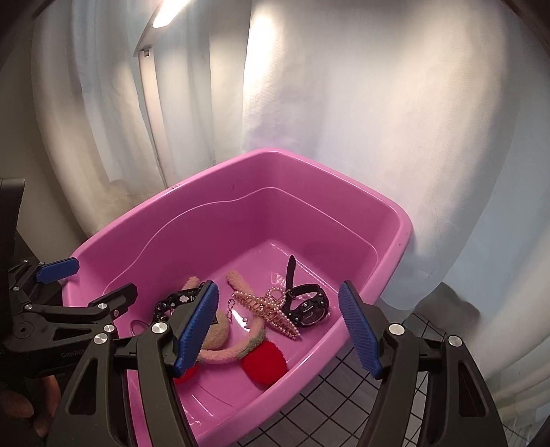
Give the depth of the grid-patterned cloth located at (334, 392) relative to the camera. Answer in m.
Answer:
About 0.231 meters from the camera.
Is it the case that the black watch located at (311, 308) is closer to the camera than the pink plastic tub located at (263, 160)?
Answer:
yes
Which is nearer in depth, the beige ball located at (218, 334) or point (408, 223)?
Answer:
Point (408, 223) is nearer the lens.
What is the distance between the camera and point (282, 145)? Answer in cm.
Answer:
About 32.3 centimeters.
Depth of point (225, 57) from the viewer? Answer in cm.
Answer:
Somewhere near 30.6 centimeters.
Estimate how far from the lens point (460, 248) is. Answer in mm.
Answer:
Point (460, 248) sits about 168 millimeters away.
